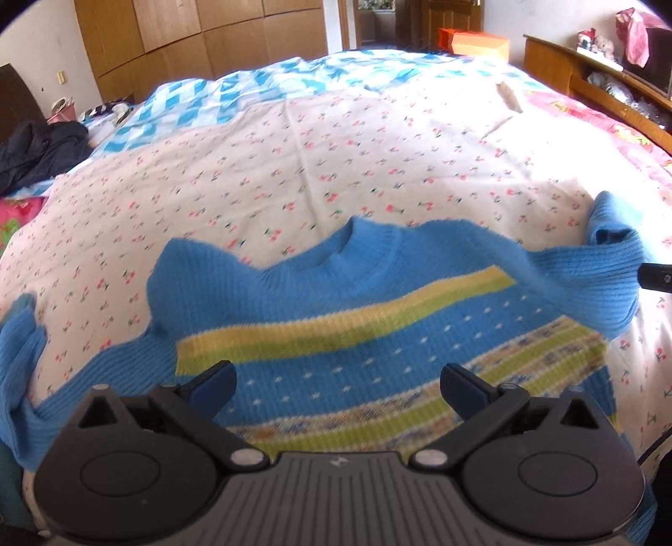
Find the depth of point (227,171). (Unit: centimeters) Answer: 37.8 cm or so.
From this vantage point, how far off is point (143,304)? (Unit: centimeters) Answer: It's about 24.8 cm away.
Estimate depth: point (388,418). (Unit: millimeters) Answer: Its depth is about 181 mm.
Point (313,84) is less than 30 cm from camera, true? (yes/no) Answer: No.
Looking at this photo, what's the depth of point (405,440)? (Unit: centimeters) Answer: It's roughly 17.0 cm from the lens.
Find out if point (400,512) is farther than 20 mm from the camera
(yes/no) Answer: Yes.
